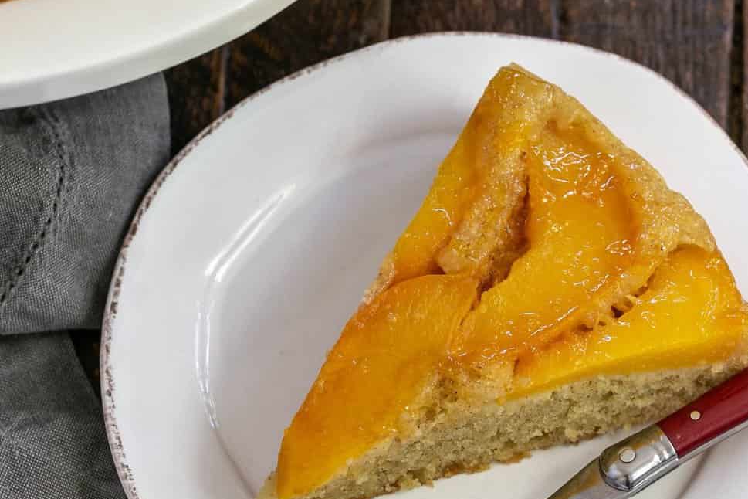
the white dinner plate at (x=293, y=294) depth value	56.7 cm.
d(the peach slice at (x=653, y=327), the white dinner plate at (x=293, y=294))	11.4 cm.
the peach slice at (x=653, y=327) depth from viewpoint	52.4 cm.
